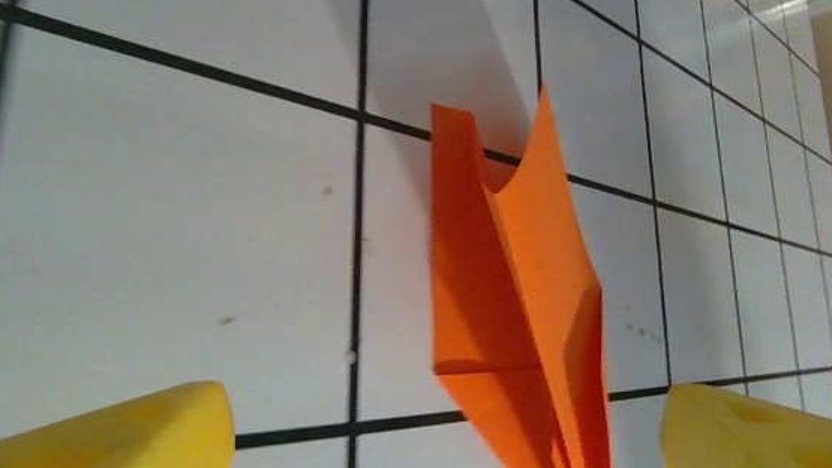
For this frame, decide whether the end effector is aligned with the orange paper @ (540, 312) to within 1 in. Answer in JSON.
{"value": false}
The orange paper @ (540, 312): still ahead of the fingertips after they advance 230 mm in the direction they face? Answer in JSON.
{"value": false}
